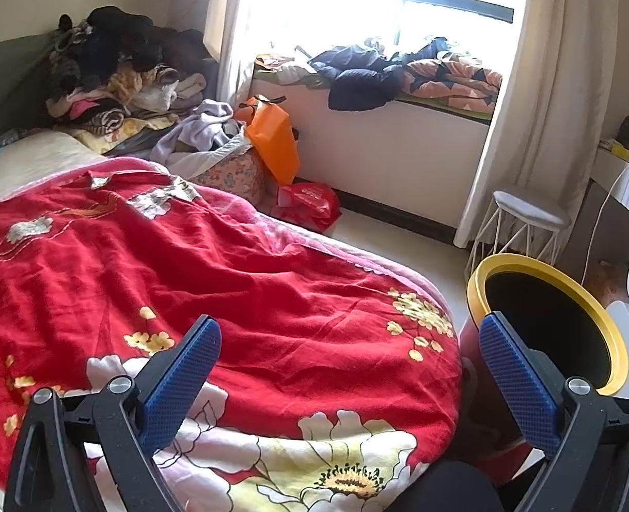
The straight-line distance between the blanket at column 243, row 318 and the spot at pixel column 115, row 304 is 14 cm.
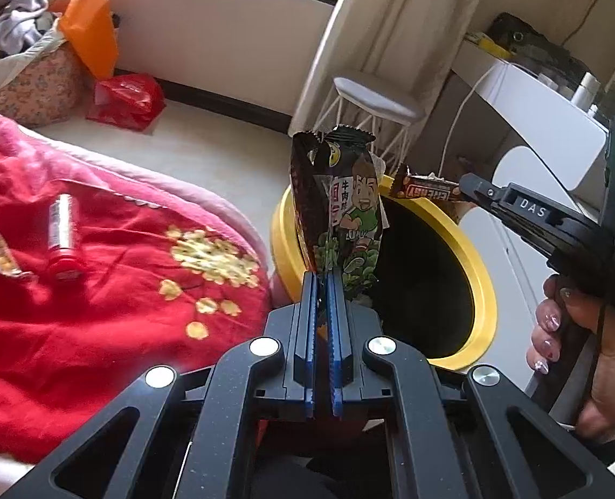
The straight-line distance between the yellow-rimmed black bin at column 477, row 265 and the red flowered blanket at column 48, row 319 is 45 cm.
